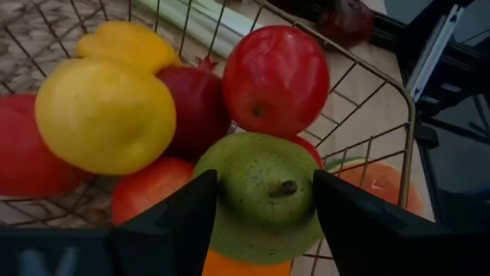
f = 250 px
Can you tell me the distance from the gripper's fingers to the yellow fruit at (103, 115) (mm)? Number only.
92
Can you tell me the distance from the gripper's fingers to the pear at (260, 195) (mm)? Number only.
17
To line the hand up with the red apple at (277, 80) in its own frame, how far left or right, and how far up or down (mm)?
9 to the right and 37 up
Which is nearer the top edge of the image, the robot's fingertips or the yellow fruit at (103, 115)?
the yellow fruit at (103, 115)
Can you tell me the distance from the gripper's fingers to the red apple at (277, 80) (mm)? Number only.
75
